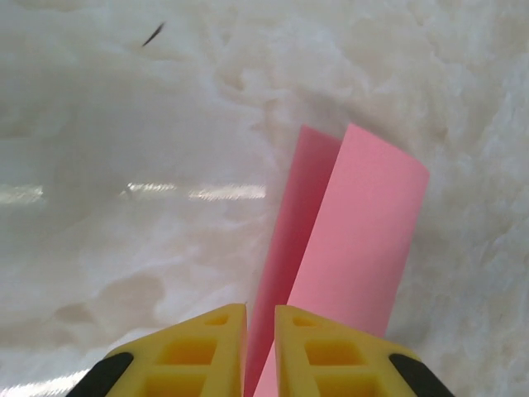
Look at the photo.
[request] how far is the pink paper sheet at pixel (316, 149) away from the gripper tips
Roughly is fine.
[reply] Roughly 0.10 m
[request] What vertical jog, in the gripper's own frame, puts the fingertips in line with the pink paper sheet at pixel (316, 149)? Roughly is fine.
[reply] Up 0.02 m
